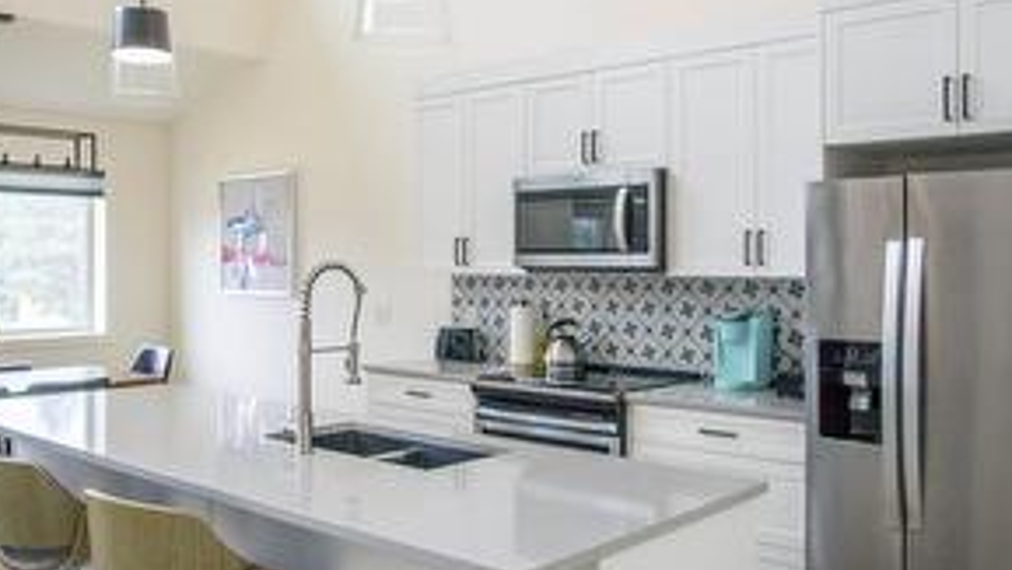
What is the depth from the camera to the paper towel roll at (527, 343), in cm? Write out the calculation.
Edge pixels: (525, 302), (524, 375)
Actual span across the view ≈ 36.3 cm
Span in the image = √((525 − 524)² + (375 − 302)²) = 73 px
Focal length ≈ 1000 px
Distance from the camera = focal length × actual span ÷ span in the image = 1000 × 36.3 ÷ 73 = 497.3 cm
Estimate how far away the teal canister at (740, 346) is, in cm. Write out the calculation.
Edge pixels: (744, 311), (744, 393)
Actual span across the view ≈ 33.4 cm
Span in the image = 393 − 311 = 82 px
Distance from the camera = focal length × actual span ÷ span in the image = 1000 × 33.4 ÷ 82 = 407.3 cm
